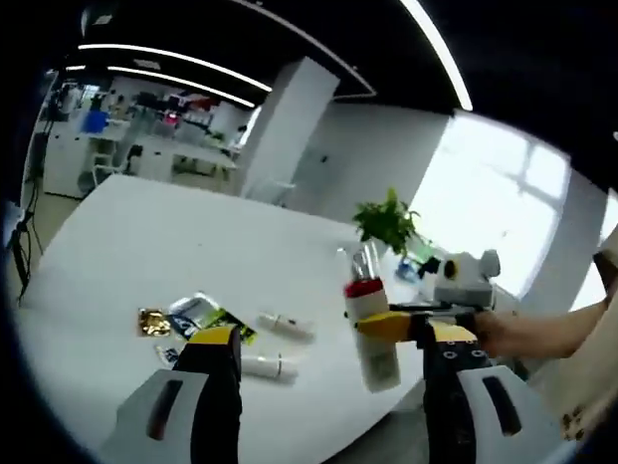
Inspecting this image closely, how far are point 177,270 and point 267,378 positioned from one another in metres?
0.317

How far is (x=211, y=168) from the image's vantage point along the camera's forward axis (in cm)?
429.3

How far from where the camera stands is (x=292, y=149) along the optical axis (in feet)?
9.286

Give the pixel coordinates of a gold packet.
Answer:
[153, 322]

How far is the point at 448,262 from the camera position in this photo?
0.221 meters

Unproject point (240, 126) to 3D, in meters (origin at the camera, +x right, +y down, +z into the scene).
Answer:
(-1.957, -2.910, 5.143)

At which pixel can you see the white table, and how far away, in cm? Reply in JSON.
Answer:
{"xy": [166, 241], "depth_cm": 49.8}

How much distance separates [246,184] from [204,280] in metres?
2.508

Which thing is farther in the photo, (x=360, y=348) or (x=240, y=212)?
(x=240, y=212)

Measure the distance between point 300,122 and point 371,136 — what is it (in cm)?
104.5

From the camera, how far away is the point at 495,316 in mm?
167

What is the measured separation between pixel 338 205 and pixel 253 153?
1.433 meters

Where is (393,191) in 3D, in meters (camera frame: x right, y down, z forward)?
(0.465, -0.226, 1.087)

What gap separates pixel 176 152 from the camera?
183.1cm

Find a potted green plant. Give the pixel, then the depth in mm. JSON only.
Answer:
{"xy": [388, 222], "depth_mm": 1025}

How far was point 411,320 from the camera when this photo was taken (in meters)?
0.165

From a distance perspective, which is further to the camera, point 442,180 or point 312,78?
point 312,78

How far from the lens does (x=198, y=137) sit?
4102mm

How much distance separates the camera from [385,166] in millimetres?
2572
